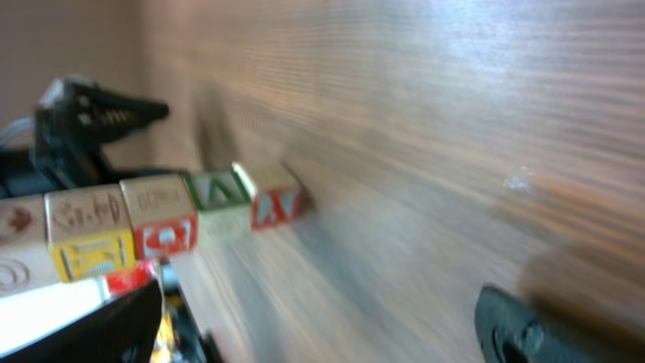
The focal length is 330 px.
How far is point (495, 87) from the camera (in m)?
0.095
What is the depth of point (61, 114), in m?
0.240
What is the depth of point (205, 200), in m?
0.168
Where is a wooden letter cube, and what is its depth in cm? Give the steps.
Pixel: (88, 220)
Edges: (82, 188), (96, 274)
Apparent size = sqrt((96 - 82)^2 + (274 - 188)^2) = 87 px
Actual size: about 4.0 cm
Depth = focal length * actual size / apparent size = 330 * 4.0 / 87 = 15.2 cm
